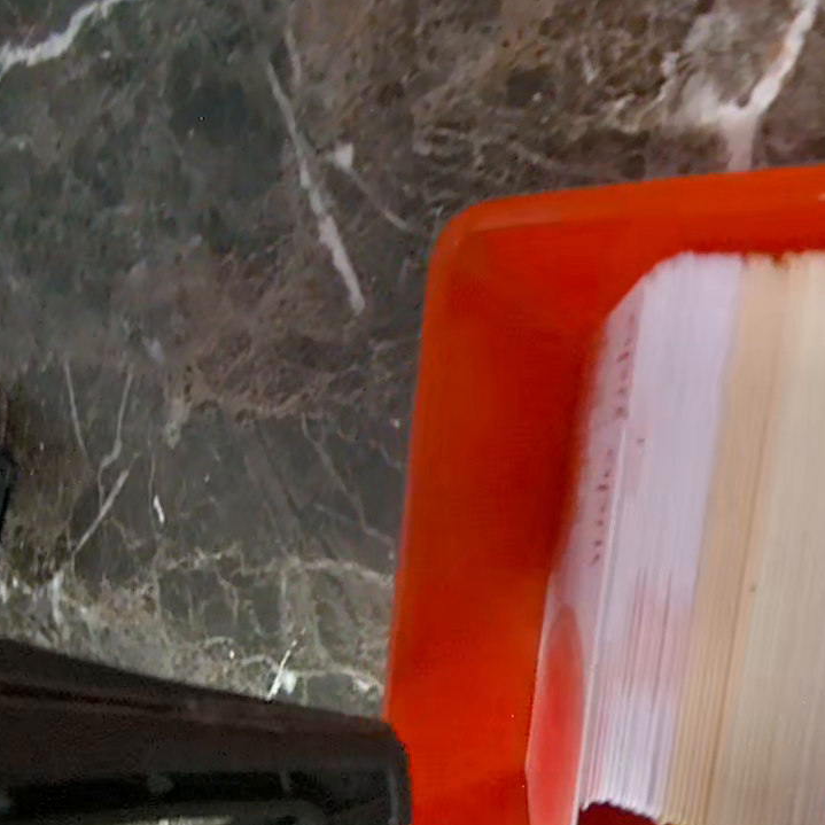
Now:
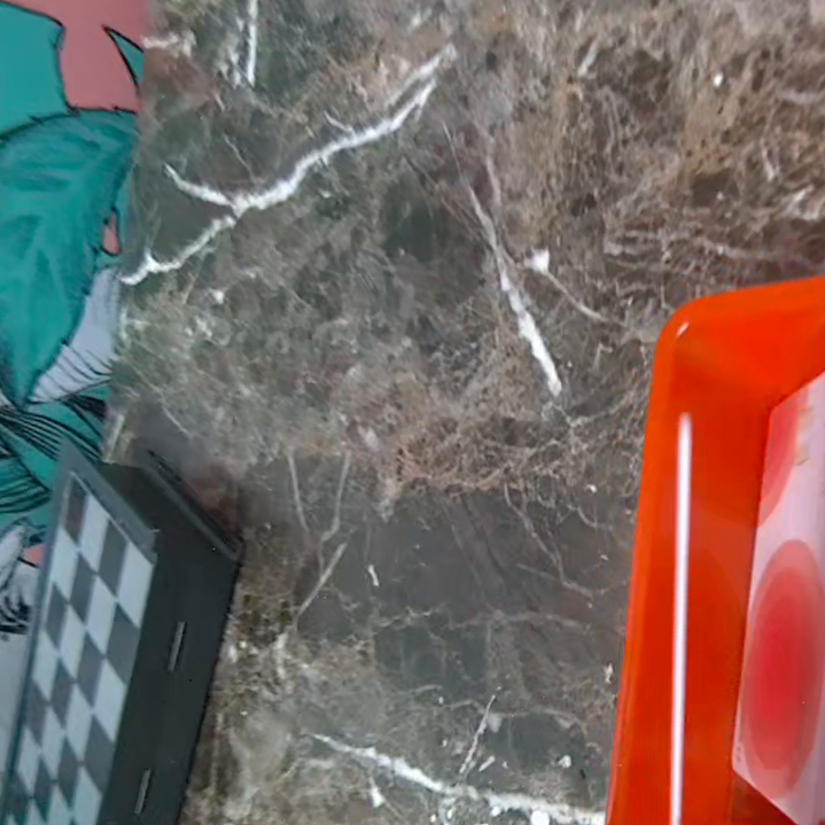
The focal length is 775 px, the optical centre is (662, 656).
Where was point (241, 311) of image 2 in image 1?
[9, 188]
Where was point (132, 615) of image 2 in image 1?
out of view
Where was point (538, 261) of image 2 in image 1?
[341, 155]
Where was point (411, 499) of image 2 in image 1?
[200, 424]
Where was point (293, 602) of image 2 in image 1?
[70, 536]
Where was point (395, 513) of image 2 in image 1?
[182, 439]
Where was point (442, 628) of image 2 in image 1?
[233, 573]
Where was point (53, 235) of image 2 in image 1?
out of view
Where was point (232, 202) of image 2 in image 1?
out of view
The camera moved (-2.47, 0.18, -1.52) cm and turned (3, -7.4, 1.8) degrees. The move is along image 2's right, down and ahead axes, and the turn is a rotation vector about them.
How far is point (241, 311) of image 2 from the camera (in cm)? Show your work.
Match in image 1: (9, 188)
Lens distortion: small, but non-square pixels can throw off triangulation
Depth by eye: about 36.6 cm
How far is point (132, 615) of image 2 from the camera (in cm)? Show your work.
Match in image 1: out of view, so can't triangulate
Depth by eye: about 34.6 cm
